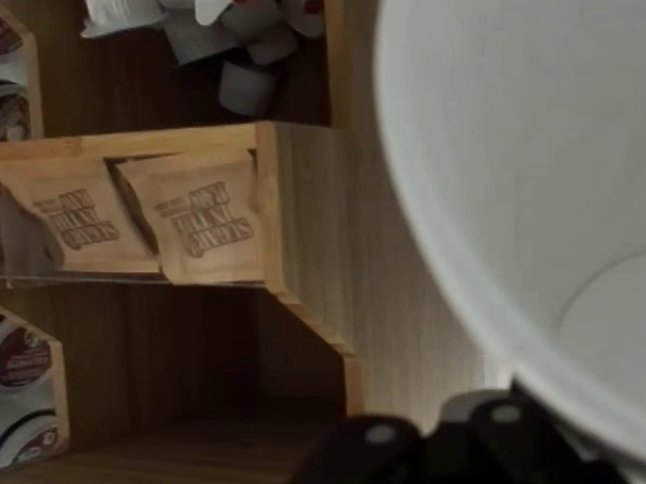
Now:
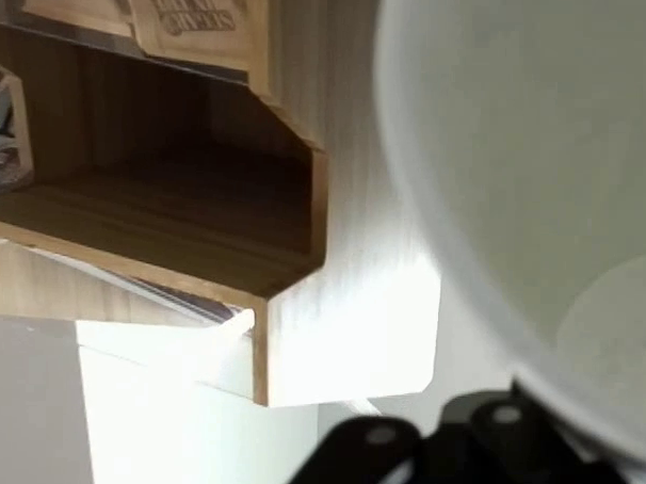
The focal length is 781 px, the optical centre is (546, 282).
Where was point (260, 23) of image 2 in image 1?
[273, 217]
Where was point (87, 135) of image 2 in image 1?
[130, 397]
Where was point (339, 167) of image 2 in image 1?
[374, 373]
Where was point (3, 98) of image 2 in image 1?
[50, 372]
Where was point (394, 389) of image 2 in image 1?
out of view
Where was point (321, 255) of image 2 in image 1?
hidden
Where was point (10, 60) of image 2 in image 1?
[51, 324]
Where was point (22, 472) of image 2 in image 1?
out of view
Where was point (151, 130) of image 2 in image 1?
[198, 388]
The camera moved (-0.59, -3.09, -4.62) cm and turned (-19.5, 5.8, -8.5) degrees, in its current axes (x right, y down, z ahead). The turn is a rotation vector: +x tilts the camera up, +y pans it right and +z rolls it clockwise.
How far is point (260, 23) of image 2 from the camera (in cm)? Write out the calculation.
Match in image 1: (273, 217)
Lens distortion: small
Corrected for the turn = (273, 217) rotated by (19.5, -5.8, 8.5) degrees = (182, -134)
Parallax in y = -134 - 23 = -157 px
Pixels from centre = -134 - 282 = -416 px
Depth = (focal length * move down - pixels from centre * move ahead) / parallax = (781 * (-3.09) - (-416) * (-4.62)) / (-157) = (-2413.29 - 1921.92) / (-157) = -4335.21 / (-157) = 27.6 cm
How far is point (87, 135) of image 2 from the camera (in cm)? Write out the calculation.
Match in image 1: (130, 397)
Lens distortion: small
Corrected for the turn = (130, 397) rotated by (19.5, -5.8, 8.5) degrees = (18, 53)
Parallax in y = 53 - 135 = -82 px
Pixels from centre = 53 - 282 = -229 px
Depth = (focal length * move down - pixels from centre * move ahead) / parallax = (781 * (-3.09) - (-229) * (-4.62)) / (-82) = (-2413.29 - 1057.98) / (-82) = -3471.27 / (-82) = 42.3 cm
